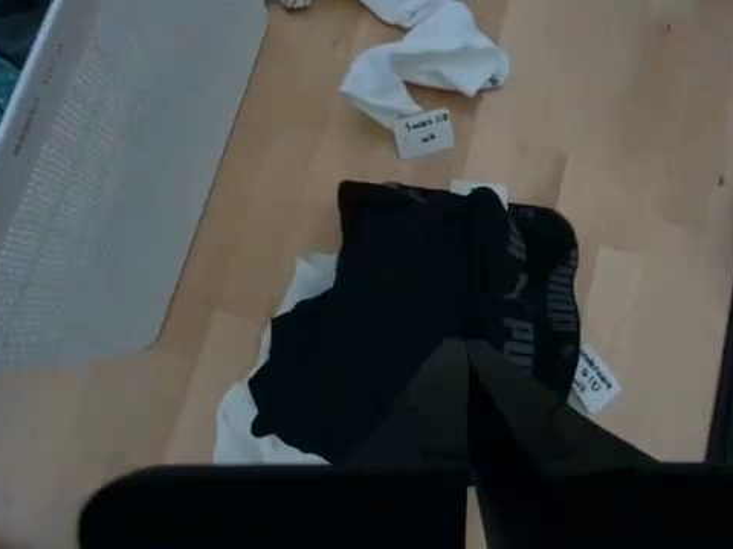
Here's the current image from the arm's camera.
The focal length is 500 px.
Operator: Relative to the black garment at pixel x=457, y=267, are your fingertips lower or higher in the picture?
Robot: lower
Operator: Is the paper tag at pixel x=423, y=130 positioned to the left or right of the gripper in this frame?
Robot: left
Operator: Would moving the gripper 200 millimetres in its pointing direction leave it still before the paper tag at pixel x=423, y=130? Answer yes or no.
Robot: yes
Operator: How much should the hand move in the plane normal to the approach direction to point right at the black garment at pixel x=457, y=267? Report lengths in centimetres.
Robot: right 1.4 centimetres and down 5.8 centimetres
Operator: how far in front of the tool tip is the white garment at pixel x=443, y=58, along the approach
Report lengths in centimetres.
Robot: around 35.3 centimetres
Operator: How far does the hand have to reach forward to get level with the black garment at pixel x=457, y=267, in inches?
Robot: around 9.5 inches
